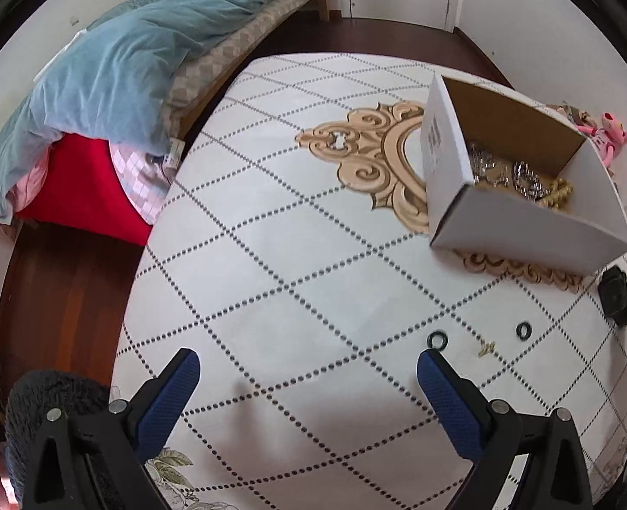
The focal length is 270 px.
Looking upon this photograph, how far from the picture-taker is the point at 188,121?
15.17 inches

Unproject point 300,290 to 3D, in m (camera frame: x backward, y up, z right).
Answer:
(-0.166, -0.022, -0.008)

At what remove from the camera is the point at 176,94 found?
0.331 meters

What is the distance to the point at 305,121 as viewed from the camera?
234 millimetres

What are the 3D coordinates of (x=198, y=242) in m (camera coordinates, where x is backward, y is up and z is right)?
(-0.187, 0.010, -0.086)

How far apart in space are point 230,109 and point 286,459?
32.6 centimetres

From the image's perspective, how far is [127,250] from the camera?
0.728 metres

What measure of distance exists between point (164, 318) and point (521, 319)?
0.844ft

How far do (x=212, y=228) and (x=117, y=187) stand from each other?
291mm

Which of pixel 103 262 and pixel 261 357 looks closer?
pixel 261 357

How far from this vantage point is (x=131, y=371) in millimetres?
148

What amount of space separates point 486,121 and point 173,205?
0.284 m

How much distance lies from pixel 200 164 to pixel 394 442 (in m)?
0.269

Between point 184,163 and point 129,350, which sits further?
point 184,163

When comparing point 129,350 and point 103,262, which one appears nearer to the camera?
point 129,350

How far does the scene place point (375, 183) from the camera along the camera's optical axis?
196 millimetres

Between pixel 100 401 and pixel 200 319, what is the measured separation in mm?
138

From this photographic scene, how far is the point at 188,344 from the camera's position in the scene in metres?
0.156

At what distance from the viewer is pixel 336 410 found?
134 mm

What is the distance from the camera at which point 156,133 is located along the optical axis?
0.893 feet

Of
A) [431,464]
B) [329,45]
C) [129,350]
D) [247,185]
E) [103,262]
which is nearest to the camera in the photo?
[431,464]

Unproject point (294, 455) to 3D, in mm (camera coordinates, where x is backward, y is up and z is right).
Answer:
(-123, -118, -11)

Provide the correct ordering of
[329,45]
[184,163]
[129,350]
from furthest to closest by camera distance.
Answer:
[329,45]
[184,163]
[129,350]
